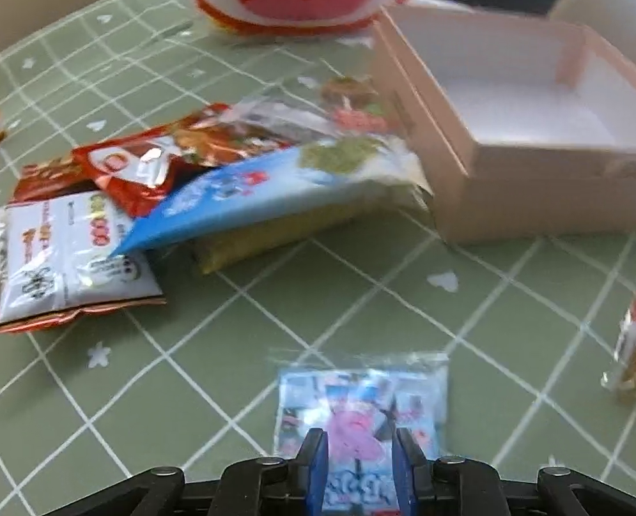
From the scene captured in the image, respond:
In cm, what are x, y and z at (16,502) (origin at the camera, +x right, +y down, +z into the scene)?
(-13.9, 10.3, 16.3)

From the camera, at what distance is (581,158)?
21.5 cm

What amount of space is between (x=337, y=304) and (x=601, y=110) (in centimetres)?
30.7

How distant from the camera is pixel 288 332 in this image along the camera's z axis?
0.724 ft

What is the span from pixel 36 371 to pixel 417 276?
0.201 meters

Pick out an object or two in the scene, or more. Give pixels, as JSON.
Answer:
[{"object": "small blue-and-pink snack packet", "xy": [362, 406]}]

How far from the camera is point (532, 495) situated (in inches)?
3.28

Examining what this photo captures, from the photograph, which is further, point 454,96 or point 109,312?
point 454,96

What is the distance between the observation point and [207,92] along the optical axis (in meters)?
0.368

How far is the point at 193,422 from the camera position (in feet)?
0.628

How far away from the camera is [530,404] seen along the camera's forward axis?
0.629ft

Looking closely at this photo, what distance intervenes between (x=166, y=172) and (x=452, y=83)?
24.8 cm

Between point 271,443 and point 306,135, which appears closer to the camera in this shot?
point 271,443

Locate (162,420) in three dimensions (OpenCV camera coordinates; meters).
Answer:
(-0.069, 0.068, 0.192)

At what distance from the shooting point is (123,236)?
9.28 inches

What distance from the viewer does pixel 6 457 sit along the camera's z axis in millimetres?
177

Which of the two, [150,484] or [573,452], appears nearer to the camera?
[150,484]

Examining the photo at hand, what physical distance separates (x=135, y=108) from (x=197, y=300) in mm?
211
